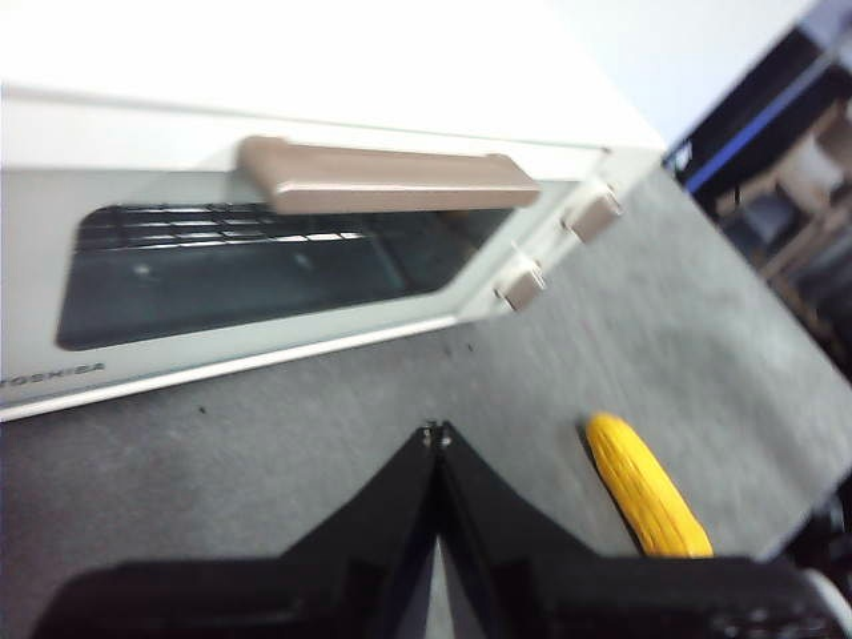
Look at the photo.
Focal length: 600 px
Query: To get the corn at x=667, y=529 farther from the gripper, should someone slide it right or left in the camera image?
Result: Right.
Query: If the beige handle at x=300, y=179 is to end up where the corn at x=667, y=529 is now, must it go right or left in the camera view?
Result: Right.
